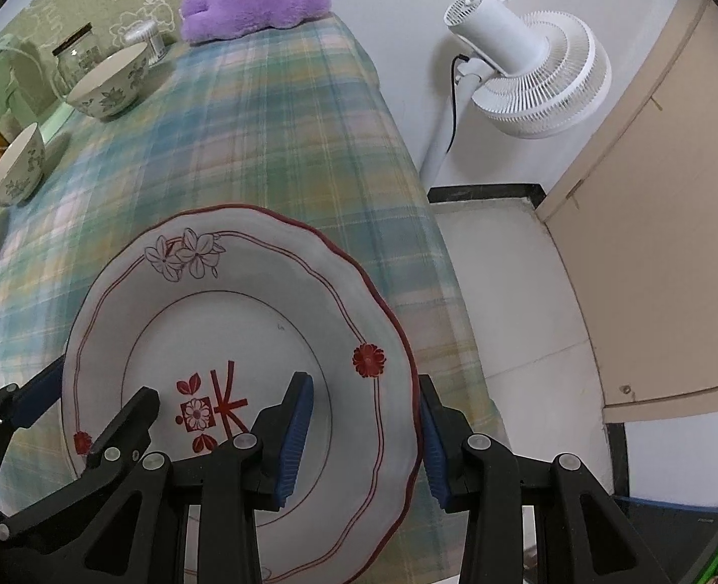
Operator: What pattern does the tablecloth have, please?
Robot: Multicoloured plaid checks
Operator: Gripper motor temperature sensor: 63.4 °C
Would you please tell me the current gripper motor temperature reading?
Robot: The gripper motor temperature reads 63.4 °C.
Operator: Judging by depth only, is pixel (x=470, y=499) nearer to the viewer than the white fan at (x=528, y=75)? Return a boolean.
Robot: True
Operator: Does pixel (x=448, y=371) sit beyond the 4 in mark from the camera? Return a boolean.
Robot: True
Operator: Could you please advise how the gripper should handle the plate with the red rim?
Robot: Grip the rim gently, keeping it level
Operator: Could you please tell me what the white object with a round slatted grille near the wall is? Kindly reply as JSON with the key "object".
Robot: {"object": "fan"}
